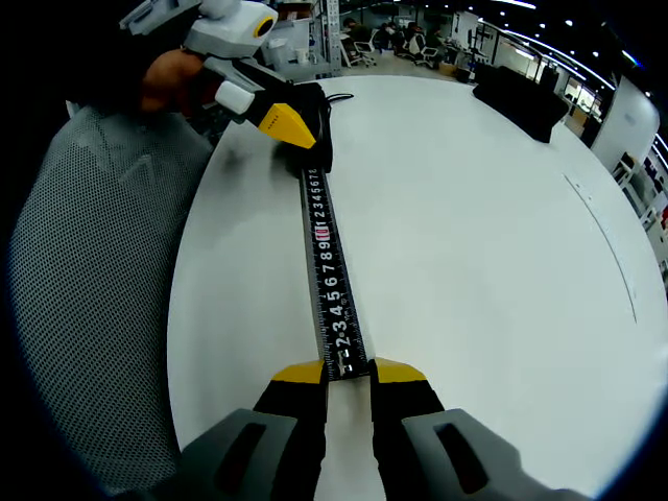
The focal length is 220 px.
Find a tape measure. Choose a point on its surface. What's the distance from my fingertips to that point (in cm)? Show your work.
Where the fingertips would meet: at (349, 357), depth ≈ 12.5 cm
Tape measure: at (335, 315), depth ≈ 12.8 cm
Ahead = object depth - fingertip depth = 12.8 - 12.5 = 0.3 cm
Right of the fingertips ≈ -0.8 cm
Down from the fingertips ≈ -2.6 cm
Distance = sqrt(ahead^2 + right^2 + down^2) = sqrt(0.3^2 + (-0.8)^2 + (-2.6)^2) = 2.7 cm
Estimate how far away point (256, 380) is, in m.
0.120
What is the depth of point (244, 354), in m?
0.129
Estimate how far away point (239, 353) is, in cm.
13.0
